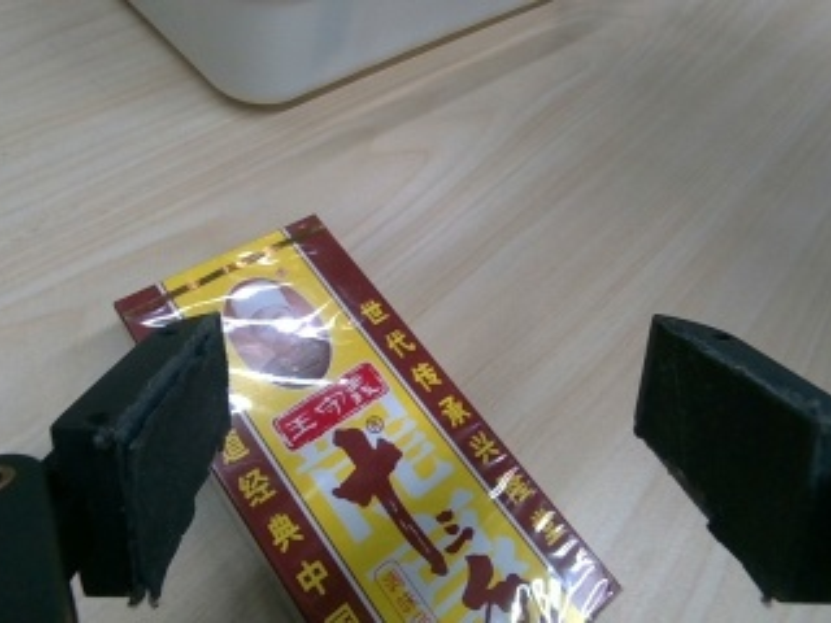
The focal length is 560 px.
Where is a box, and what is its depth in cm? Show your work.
Position in the image: (409, 528)
Endpoints: (258, 538), (451, 381)
Apparent span = √((451 − 258)² + (538 − 381)²) = 249 px
Actual span ≈ 5.6 cm
Distance from the camera = focal length × actual span / apparent span = 560 × 5.6 / 249 = 12.6 cm
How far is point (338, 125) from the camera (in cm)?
21.5
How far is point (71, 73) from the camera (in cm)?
20.3
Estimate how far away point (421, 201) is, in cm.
20.3
